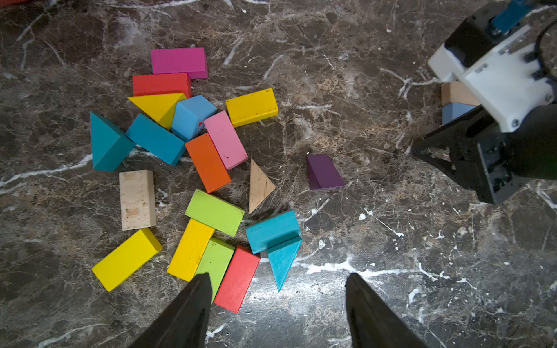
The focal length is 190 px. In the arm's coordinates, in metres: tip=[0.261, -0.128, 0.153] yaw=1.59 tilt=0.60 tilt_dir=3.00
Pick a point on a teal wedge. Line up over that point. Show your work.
Teal wedge: pixel (283, 260)
Where the gripper would land: (263, 235)
Offset right in the picture ≈ 0.021 m
Offset up in the picture ≈ -0.022 m
Picture right, in the arm's axes = (cos(yaw), sin(yaw)) = (cos(1.59), sin(1.59)) = (-0.019, 1.000)
Picture up, in the arm's axes = (-sin(yaw), cos(yaw)) = (-1.000, -0.019)
Move = offset right × picture right + offset up × picture up = 0.021 × (-0.019, 1.000) + (-0.022) × (-1.000, -0.019) = (0.022, 0.021) m
New position = tip + move = (0.261, -0.128) + (0.022, 0.021) = (0.283, -0.107) m
Length of the move = √(0.022² + 0.021²) = 0.030 m
Lined up before the move (within 0.02 m)? 0.030 ≥ 0.02, so no
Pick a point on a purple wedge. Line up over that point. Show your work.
Purple wedge: pixel (324, 171)
Where the gripper would land: (263, 235)
Offset right in the picture ≈ 0.069 m
Offset up in the picture ≈ 0.069 m
Picture right, in the arm's axes = (cos(yaw), sin(yaw)) = (cos(1.59), sin(1.59)) = (-0.019, 1.000)
Picture up, in the arm's axes = (-sin(yaw), cos(yaw)) = (-1.000, -0.019)
Move = offset right × picture right + offset up × picture up = 0.069 × (-0.019, 1.000) + 0.069 × (-1.000, -0.019) = (-0.070, 0.068) m
New position = tip + move = (0.261, -0.128) + (-0.070, 0.068) = (0.191, -0.060) m
Length of the move = √((-0.070)² + 0.068²) = 0.098 m
Lined up before the move (within 0.02 m)? 0.098 ≥ 0.02, so no
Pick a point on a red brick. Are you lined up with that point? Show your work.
Red brick: pixel (238, 279)
Where the gripper would land: (263, 235)
Offset right in the picture ≈ -0.028 m
Offset up in the picture ≈ -0.043 m
Picture right, in the arm's axes = (cos(yaw), sin(yaw)) = (cos(1.59), sin(1.59)) = (-0.019, 1.000)
Picture up, in the arm's axes = (-sin(yaw), cos(yaw)) = (-1.000, -0.019)
Move = offset right × picture right + offset up × picture up = -0.028 × (-0.019, 1.000) + (-0.043) × (-1.000, -0.019) = (0.044, -0.027) m
New position = tip + move = (0.261, -0.128) + (0.044, -0.027) = (0.305, -0.155) m
Length of the move = √(0.044² + (-0.027)²) = 0.052 m
Lined up (within 0.02 m)? 0.052 ≥ 0.02, so no
